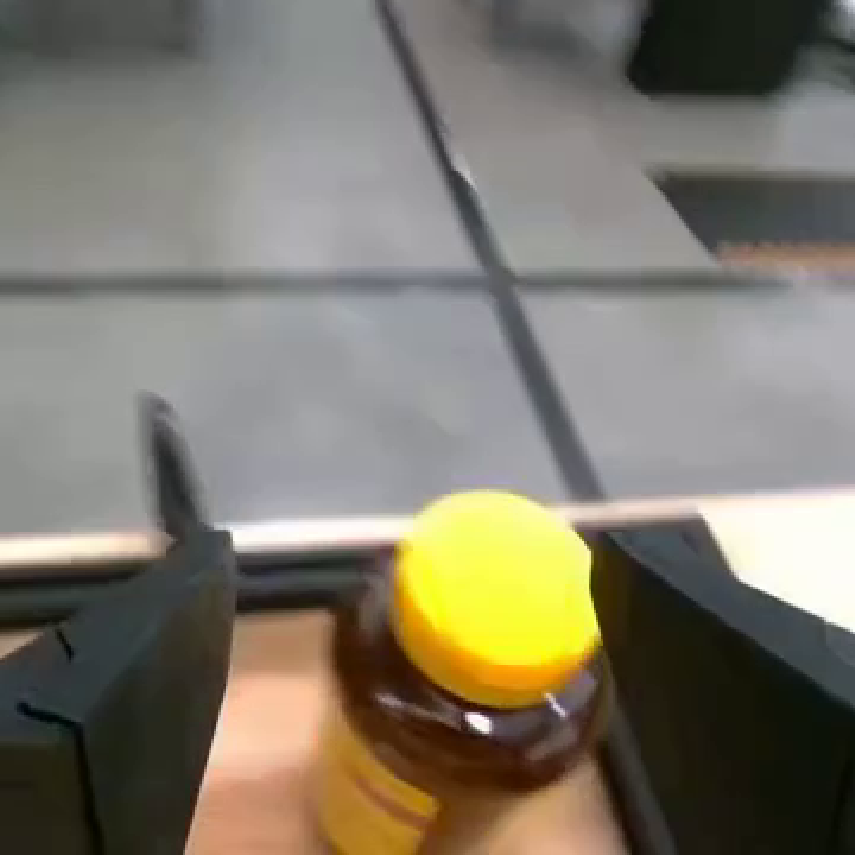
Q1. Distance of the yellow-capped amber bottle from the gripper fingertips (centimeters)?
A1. 4.5 cm, roughly.

